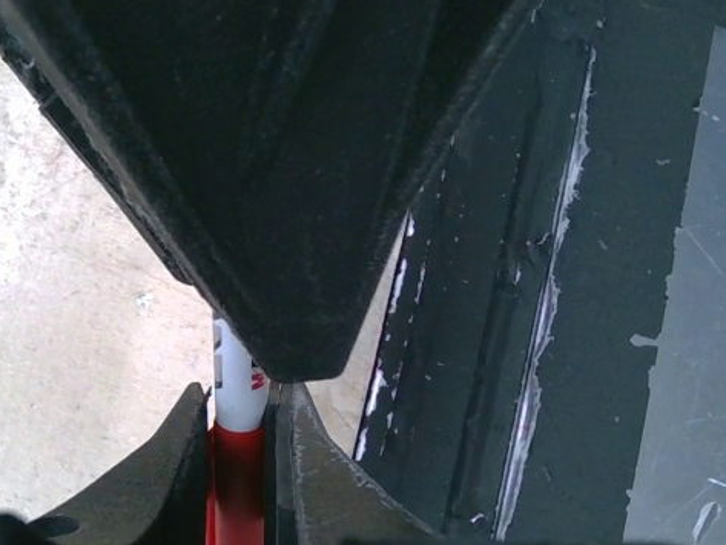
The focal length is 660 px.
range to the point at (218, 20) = 0.064m
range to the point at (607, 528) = 0.272m
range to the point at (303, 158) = 0.078m
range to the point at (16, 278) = 0.254m
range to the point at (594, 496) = 0.273m
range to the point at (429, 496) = 0.266m
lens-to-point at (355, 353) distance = 0.273m
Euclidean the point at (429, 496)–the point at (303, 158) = 0.217m
